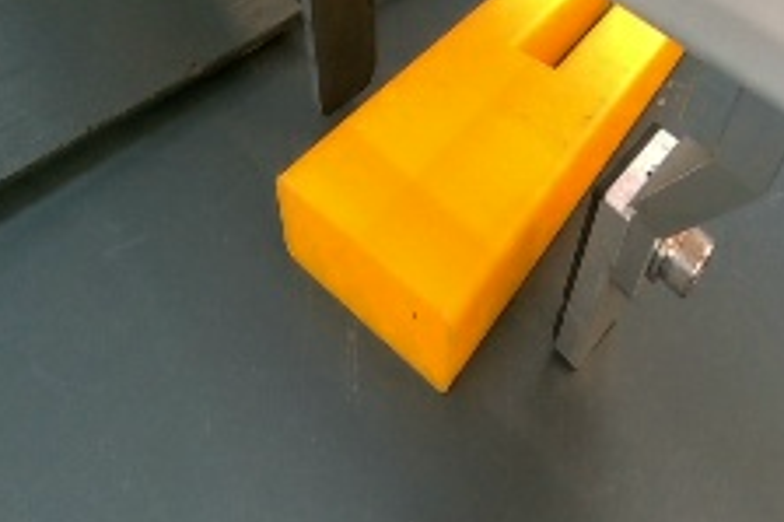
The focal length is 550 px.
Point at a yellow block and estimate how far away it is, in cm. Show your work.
Pixel: (425, 211)
Edges: (380, 91), (562, 220)
Apparent size = sqrt((562 - 380)**2 + (220 - 91)**2) = 223 px
True size ~ 5.5 cm
Depth = focal length * true size / apparent size = 550 * 5.5 / 223 = 13.6 cm
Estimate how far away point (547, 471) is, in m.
0.12
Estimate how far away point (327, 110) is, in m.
0.17
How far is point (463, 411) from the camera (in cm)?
12.2
